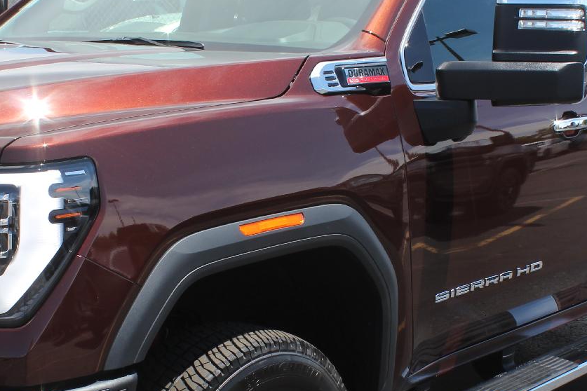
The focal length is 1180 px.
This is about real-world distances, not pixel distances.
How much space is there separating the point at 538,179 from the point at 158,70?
156cm

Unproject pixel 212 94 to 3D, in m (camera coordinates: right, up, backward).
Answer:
(-0.21, 0.27, -3.11)

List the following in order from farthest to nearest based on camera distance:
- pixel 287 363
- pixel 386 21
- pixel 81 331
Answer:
pixel 386 21
pixel 287 363
pixel 81 331

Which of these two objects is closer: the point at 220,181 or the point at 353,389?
the point at 220,181

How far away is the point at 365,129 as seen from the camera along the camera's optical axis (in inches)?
134

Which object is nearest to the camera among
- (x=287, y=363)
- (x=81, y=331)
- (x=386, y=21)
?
(x=81, y=331)

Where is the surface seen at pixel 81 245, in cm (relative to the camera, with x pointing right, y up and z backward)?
(-47, -11, -260)

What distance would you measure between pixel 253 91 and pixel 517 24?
789mm

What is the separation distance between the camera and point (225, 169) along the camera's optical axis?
9.67ft

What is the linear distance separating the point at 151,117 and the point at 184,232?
0.30 metres

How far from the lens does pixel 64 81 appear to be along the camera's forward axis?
2.91 meters

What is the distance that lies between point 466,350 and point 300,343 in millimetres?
971

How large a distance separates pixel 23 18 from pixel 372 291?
6.27ft

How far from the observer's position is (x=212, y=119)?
2.98 metres

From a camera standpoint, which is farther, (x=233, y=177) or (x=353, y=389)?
(x=353, y=389)

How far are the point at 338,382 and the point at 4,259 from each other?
116cm

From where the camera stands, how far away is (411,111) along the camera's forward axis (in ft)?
11.8

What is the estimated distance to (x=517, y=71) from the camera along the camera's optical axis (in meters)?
3.37

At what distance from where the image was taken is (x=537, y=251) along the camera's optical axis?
13.7ft

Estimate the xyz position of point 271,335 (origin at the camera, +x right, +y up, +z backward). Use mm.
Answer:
(-58, -369, -3121)

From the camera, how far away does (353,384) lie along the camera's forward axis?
11.9ft

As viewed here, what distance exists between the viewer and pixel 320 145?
3.24 metres

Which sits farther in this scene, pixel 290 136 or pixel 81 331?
pixel 290 136
